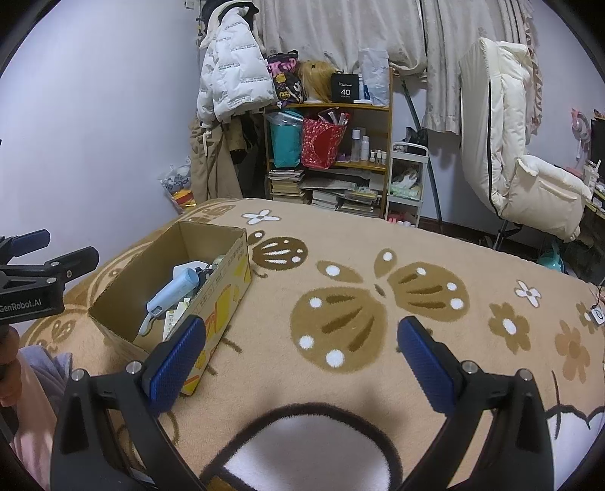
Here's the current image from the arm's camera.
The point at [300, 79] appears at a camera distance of 106.0 cm.
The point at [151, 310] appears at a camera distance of 31.4 cm.
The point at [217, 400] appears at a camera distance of 23.8 cm.
